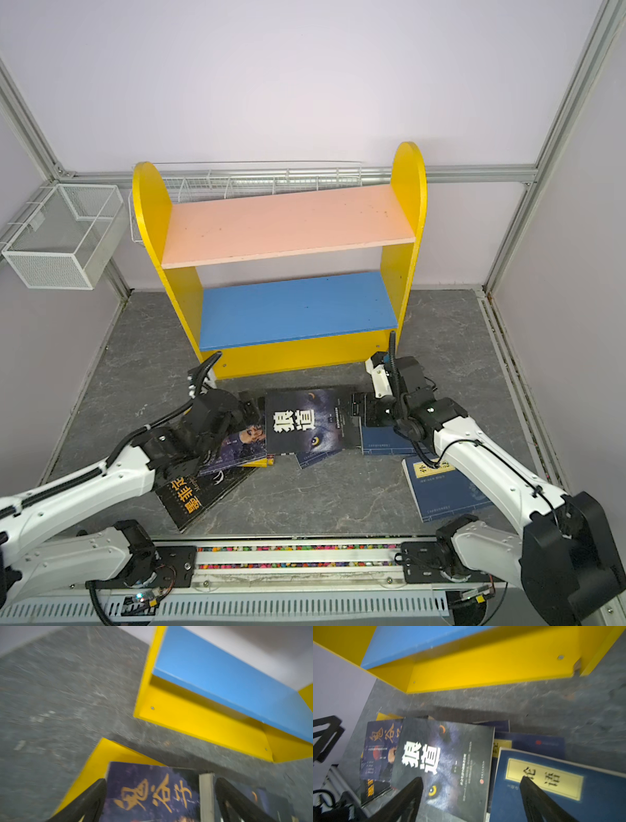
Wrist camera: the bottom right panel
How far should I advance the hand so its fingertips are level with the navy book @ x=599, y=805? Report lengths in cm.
1.0 cm
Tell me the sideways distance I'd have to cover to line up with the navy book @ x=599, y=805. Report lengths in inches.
right by 6.0 in
